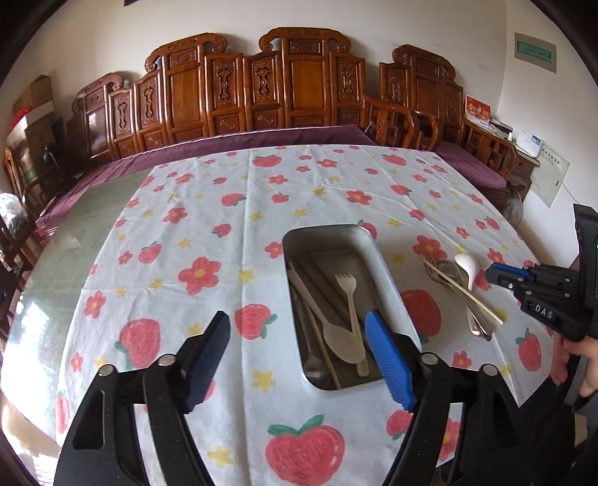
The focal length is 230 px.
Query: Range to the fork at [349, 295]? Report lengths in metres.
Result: 0.279
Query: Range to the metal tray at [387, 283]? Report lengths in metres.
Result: 0.263
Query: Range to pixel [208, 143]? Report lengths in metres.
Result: 1.022
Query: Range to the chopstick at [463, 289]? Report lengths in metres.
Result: 0.287
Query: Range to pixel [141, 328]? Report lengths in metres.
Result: 0.255
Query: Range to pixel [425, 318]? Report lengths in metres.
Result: 0.272
